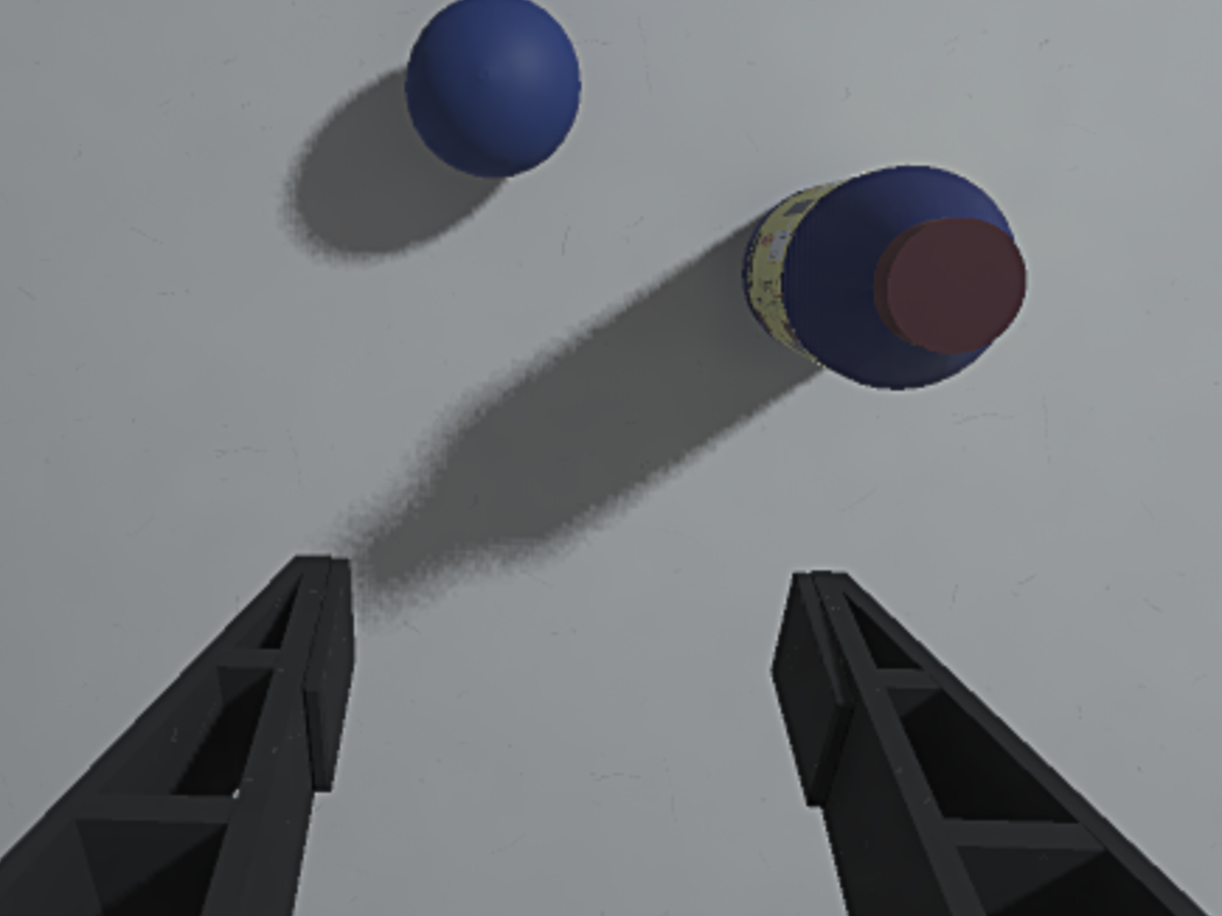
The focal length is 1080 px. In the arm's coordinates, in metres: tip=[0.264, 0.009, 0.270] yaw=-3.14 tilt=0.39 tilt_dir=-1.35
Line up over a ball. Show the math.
Ball: at (493, 85)
Going straight down, the gripper lands at: (588, 379)
Offset right in the image ~ -0.033 m
Offset up in the image ~ 0.093 m
Image right, in the arm's axes = (cos(yaw), sin(yaw)) = (cos(-3.14), sin(-3.14)) = (-1.000, -0.002)
Image up, in the arm's axes = (-sin(yaw), cos(yaw)) = (0.002, -1.000)
Move = offset right * image right + offset up * image up = -0.033 * (-1.000, -0.002) + 0.093 * (0.002, -1.000) = (0.033, -0.093) m
Goal = tip + move = (0.264, 0.009) + (0.033, -0.093) = (0.297, -0.084) m
Length of the move = sqrt(0.033**2 + (-0.093)**2) = 0.099 m
Already lined up (within 0.02 m)? 0.099 >= 0.02, so no
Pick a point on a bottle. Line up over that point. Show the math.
Bottle: at (886, 276)
Going straight down, the gripper lands at: (588, 379)
Offset right in the image ~ 0.066 m
Offset up in the image ~ 0.044 m
Image right, in the arm's axes = (cos(yaw), sin(yaw)) = (cos(-3.14), sin(-3.14)) = (-1.000, -0.002)
Image up, in the arm's axes = (-sin(yaw), cos(yaw)) = (0.002, -1.000)
Move = offset right * image right + offset up * image up = 0.066 * (-1.000, -0.002) + 0.044 * (0.002, -1.000) = (-0.066, -0.044) m
Goal = tip + move = (0.264, 0.009) + (-0.066, -0.044) = (0.198, -0.035) m
Length of the move = sqrt((-0.066)**2 + (-0.044)**2) = 0.079 m
Already lined up (within 0.02 m)? 0.079 >= 0.02, so no
